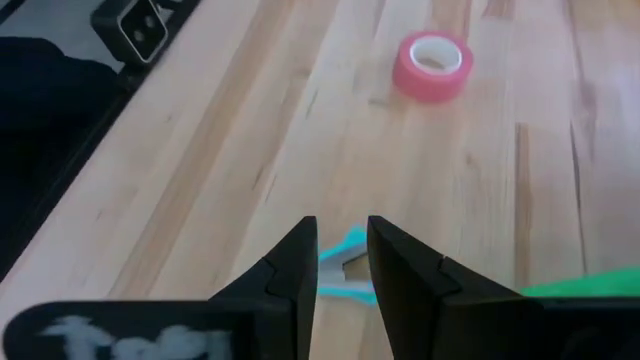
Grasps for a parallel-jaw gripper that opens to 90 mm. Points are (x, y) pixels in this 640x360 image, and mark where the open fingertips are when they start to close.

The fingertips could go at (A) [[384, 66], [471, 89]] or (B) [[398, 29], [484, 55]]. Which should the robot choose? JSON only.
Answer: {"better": "A", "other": "slips"}

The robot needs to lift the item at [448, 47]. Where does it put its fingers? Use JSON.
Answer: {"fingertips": [[384, 57], [475, 86]]}

